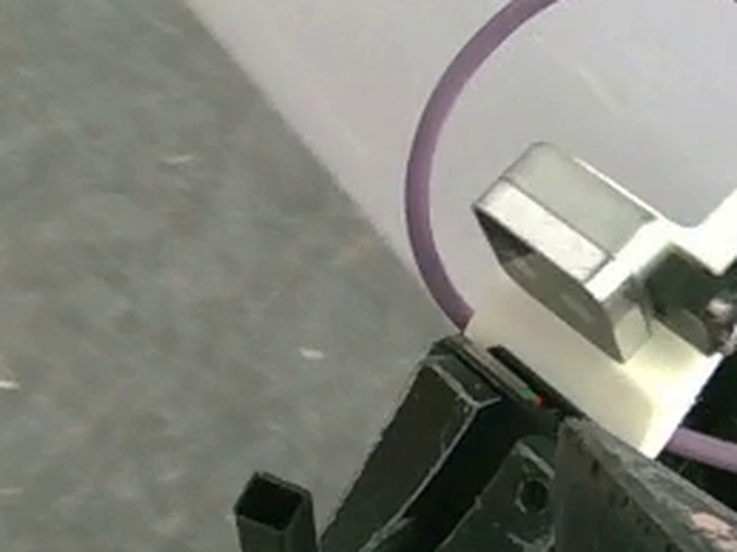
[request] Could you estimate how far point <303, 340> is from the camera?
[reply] roughly 0.712 meters
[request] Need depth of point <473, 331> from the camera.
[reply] roughly 0.324 meters
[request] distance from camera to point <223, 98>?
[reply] roughly 0.835 meters
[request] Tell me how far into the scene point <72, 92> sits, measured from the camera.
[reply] roughly 0.728 meters
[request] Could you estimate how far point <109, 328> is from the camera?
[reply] roughly 0.617 meters
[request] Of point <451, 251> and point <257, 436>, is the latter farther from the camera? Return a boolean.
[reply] false
